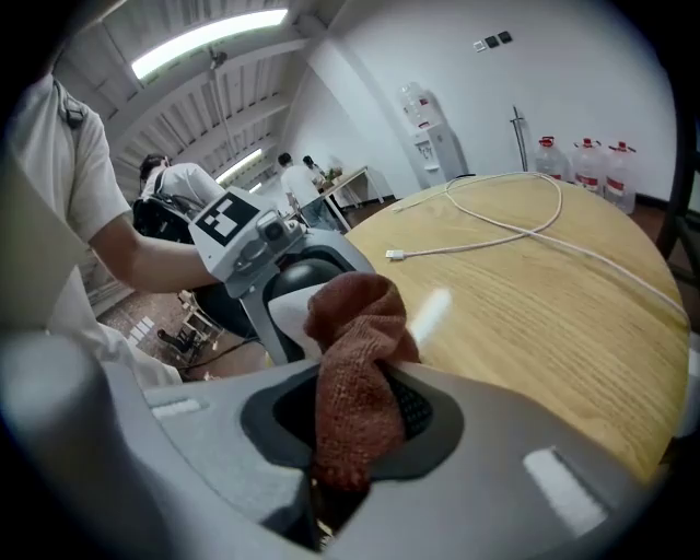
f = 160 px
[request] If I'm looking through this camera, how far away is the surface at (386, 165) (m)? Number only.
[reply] 1.883
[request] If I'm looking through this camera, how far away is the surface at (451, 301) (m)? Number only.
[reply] 0.148
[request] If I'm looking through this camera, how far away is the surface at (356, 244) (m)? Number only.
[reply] 0.363
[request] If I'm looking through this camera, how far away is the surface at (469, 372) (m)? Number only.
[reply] 0.098
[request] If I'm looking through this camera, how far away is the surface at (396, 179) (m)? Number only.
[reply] 1.973
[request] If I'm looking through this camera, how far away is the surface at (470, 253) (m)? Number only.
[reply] 0.174
